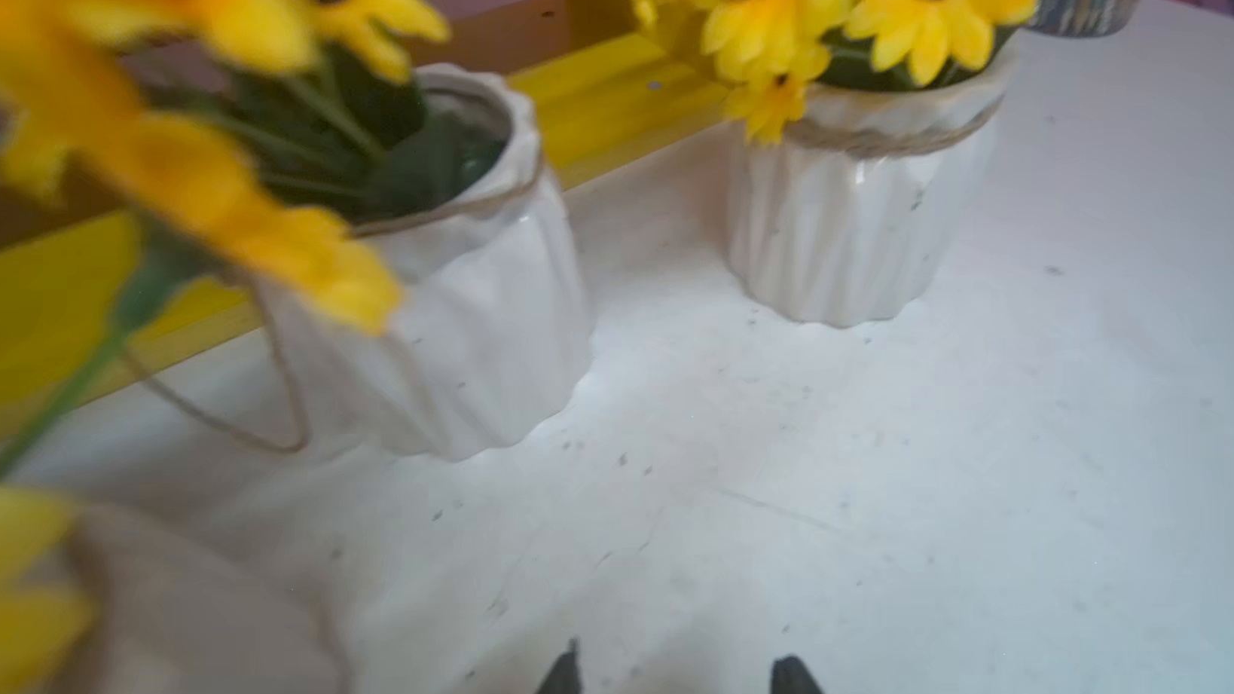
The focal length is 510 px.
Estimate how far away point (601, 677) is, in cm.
13.3
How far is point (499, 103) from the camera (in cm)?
14.6
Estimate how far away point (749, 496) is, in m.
0.160
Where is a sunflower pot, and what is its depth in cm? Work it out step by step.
Pixel: (847, 201)
Endpoints: (858, 91), (906, 304)
Span in the image = sqrt((906 - 858)**2 + (304 - 91)**2) = 218 px
Real span ~ 7.6 cm
Depth = focal length * real span / span in the image = 510 * 7.6 / 218 = 17.8 cm
